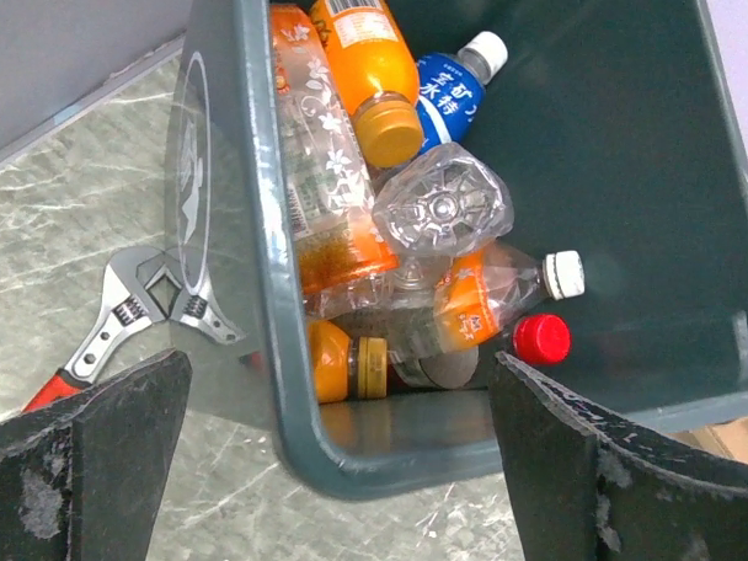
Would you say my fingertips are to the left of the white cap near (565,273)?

Yes.

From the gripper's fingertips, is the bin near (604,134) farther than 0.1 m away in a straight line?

Yes.

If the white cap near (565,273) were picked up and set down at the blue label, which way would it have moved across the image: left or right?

left

